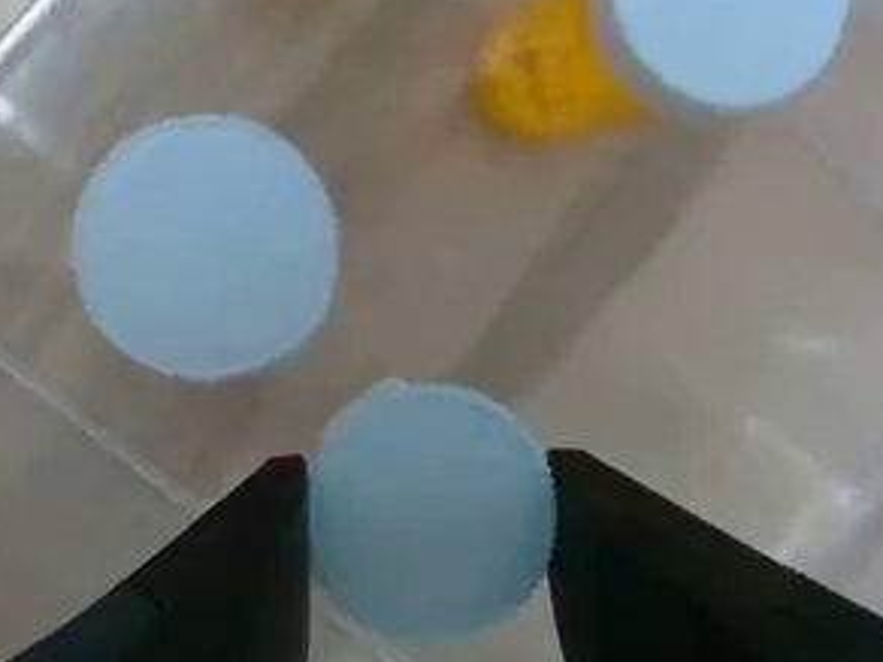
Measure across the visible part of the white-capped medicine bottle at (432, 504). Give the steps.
Real size ≈ 2.6 cm
Opposite edges: (432, 385), (432, 642)
Size in pixels = 642 - 385 = 257 px
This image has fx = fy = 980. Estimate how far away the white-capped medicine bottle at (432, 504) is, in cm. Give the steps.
Distance = focal length × real size / size in pixels = 980 × 2.6 / 257 = 9.9 cm
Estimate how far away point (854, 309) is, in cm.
17.5
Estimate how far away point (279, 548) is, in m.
0.083
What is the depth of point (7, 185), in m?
0.156
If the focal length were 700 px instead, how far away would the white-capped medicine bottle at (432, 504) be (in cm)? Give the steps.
Distance = focal length × real size / size in pixels = 700 × 2.6 / 257 = 7.1 cm
